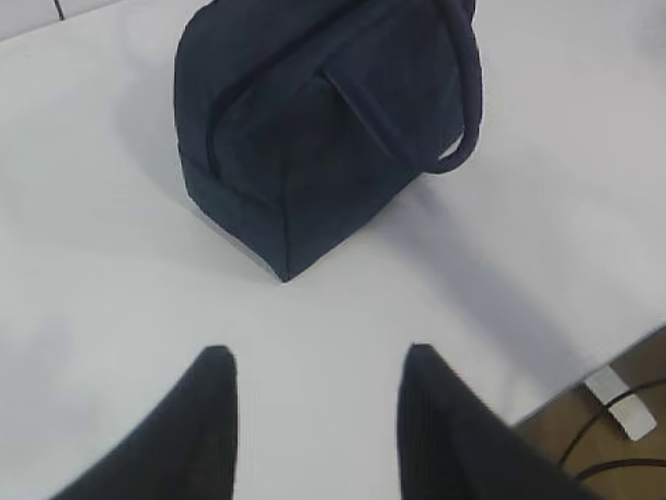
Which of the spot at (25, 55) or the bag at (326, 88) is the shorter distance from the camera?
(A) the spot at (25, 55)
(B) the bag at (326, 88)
B
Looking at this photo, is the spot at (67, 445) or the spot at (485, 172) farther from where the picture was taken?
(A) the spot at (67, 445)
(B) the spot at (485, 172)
B
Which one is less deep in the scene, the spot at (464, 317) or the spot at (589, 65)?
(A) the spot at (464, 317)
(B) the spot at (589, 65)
A
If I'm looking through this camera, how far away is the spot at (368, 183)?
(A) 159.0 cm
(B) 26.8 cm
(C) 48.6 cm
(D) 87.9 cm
C
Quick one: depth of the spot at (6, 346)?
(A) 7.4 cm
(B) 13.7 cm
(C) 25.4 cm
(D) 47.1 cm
D
